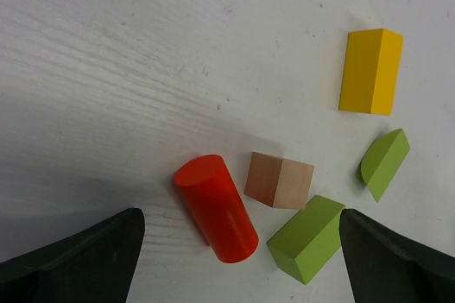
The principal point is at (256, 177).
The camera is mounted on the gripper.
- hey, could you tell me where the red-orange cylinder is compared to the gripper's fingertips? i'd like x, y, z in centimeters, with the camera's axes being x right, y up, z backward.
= (-1.4, 2.1, 0.3)
